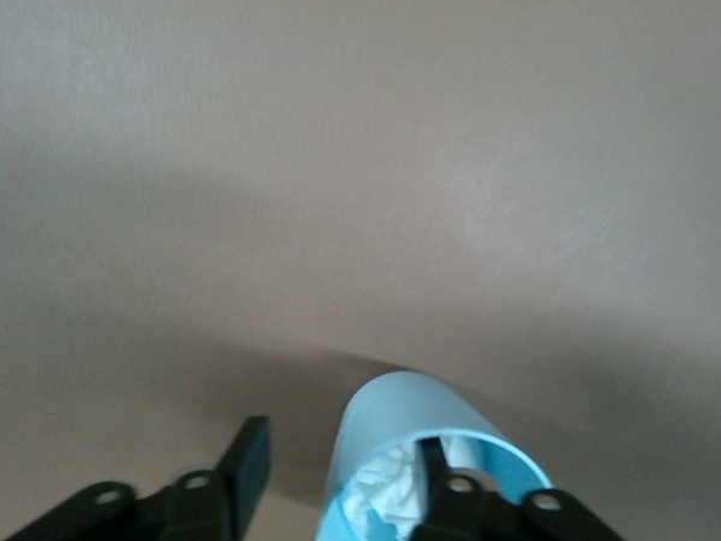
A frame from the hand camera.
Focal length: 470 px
From this vantage point, how far off is pixel (x=361, y=105)? Tell me briefly.
=> Approximately 19.7 cm.
How far does the camera sit from pixel (x=651, y=195)? Tell me briefly.
=> 20.7 cm from the camera.
Say the depth of pixel (x=519, y=18). Tell me briefly.
=> Around 19.5 cm.
